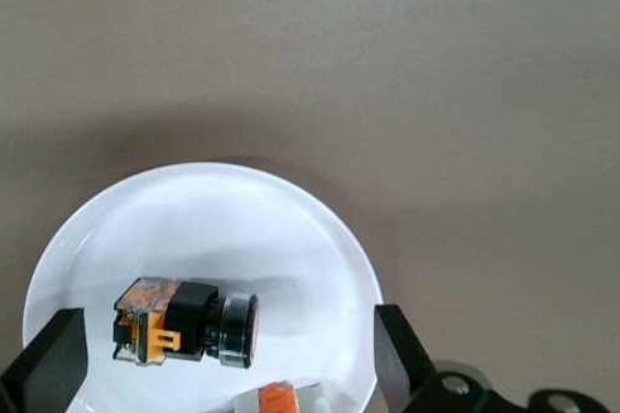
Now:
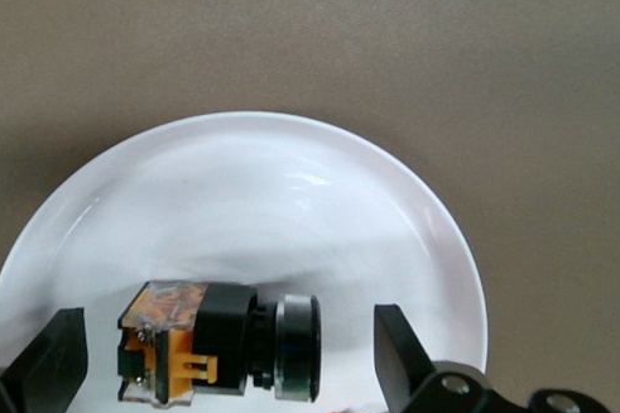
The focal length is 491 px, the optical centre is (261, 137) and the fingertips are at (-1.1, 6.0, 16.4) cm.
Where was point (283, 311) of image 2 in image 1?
[229, 304]
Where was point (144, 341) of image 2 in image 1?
[131, 319]
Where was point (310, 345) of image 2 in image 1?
[244, 329]
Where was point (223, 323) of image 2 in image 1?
[186, 310]
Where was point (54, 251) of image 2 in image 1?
[74, 253]
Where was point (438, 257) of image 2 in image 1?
[351, 266]
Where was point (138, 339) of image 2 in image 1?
[127, 317]
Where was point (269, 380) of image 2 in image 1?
[216, 351]
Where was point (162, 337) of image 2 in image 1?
[143, 317]
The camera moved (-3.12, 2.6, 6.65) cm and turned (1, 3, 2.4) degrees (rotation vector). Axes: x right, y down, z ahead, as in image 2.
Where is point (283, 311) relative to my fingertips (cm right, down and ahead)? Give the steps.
Match in image 1: (229, 304)
Lens distortion: small
Without the rotation = (229, 304) rotated by (-1, -3, -2.4) degrees = (210, 316)
Parallax in x = 210 - 283 = -73 px
Pixels from centre = 210 - 261 = -51 px
Depth = (focal length × move right - pixels from centre × move ahead) / parallax = (491 × (-3.12) - (-51) × 6.65) / (-73) = (-1531.92 - (-339.15)) / (-73) = -1192.77 / (-73) = 16.3 cm
Right of the camera = (x - centre x) × depth / focal length = (283 - 261) × 16.3 / 491 = 0.7 cm
Down from the camera = (y - centre y) × depth / focal length = (311 - 137) × 16.3 / 491 = 5.8 cm
From the fingertips = (right, down, depth) - fingertips = (0.7, 5.8, 16.3) - (-1.1, 6.0, 16.4) = (1.8, -0.2, -0.1) cm
Is that point where the fingertips would close? yes
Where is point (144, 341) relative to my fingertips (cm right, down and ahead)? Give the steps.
Match in image 1: (131, 319)
Lens distortion: small
Without the rotation = (131, 319) rotated by (-1, -3, -2.4) degrees = (110, 338)
Parallax in x = 110 - 144 = -34 px
Pixels from centre = 110 - 261 = -151 px
Depth = (focal length × move right - pixels from centre × move ahead) / parallax = (491 × (-3.12) - (-151) × 6.65) / (-34) = (-1531.92 - (-1004.15)) / (-34) = -527.77 / (-34) = 15.5 cm
Right of the camera = (x - centre x) × depth / focal length = (144 - 261) × 15.5 / 491 = -3.7 cm
Down from the camera = (y - centre y) × depth / focal length = (341 - 137) × 15.5 / 491 = 6.4 cm
From the fingertips = (right, down, depth) - fingertips = (-3.7, 6.4, 15.5) - (-1.1, 6.0, 16.4) = (-2.6, 0.4, -0.9) cm
Is that point where the fingertips would close? maybe
